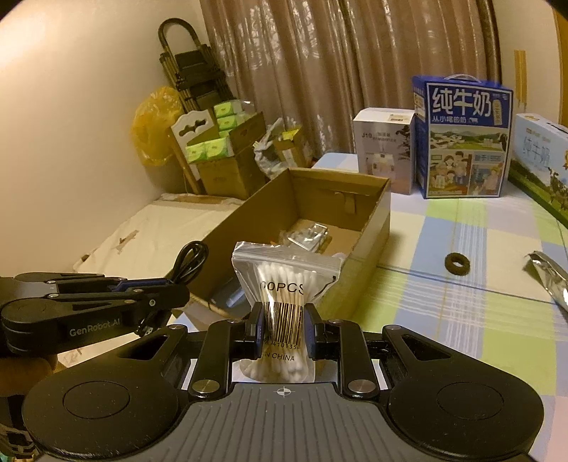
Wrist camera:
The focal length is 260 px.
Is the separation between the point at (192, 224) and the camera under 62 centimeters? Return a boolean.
False

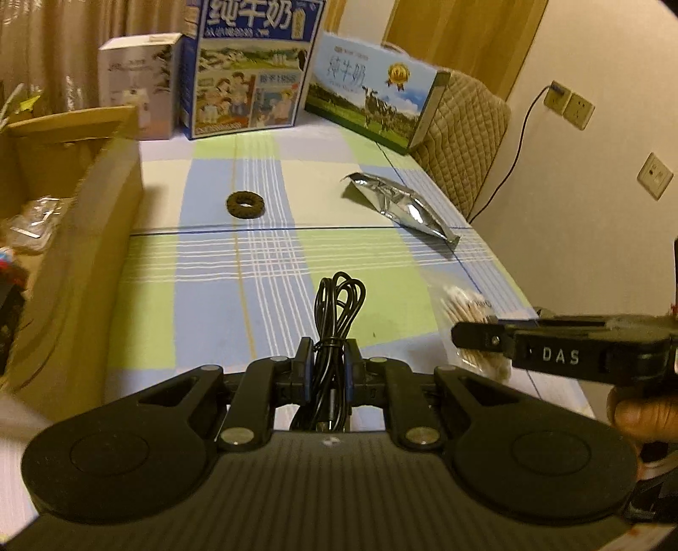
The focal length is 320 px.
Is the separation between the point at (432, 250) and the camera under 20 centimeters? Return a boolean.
False

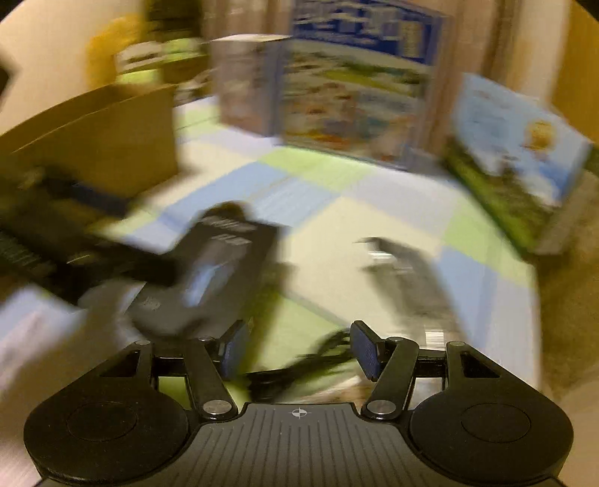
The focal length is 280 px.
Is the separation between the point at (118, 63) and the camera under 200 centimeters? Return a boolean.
True

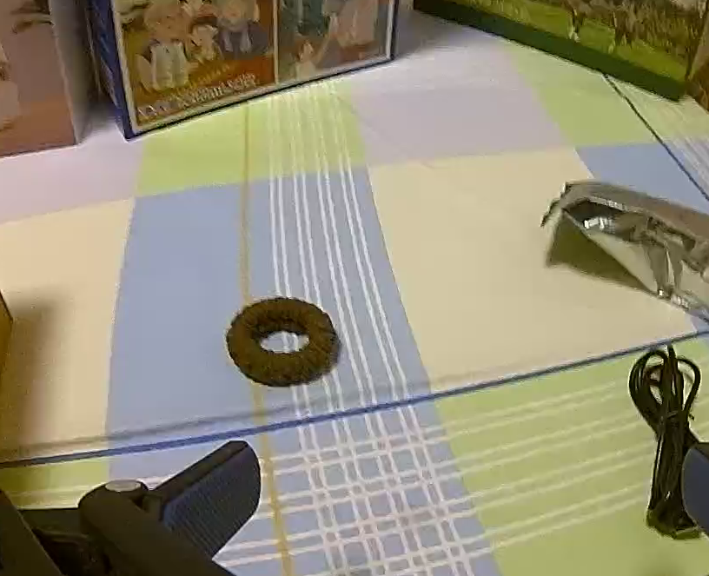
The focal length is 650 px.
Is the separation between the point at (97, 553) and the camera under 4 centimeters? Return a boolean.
False

